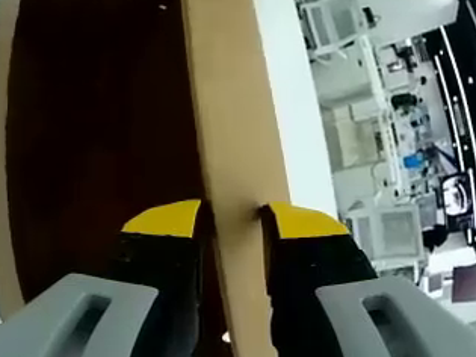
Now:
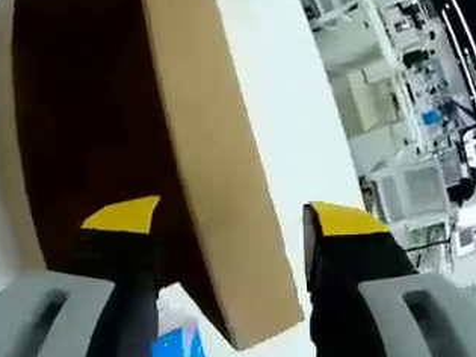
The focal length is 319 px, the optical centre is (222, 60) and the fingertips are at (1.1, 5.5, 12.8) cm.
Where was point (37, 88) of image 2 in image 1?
[29, 95]
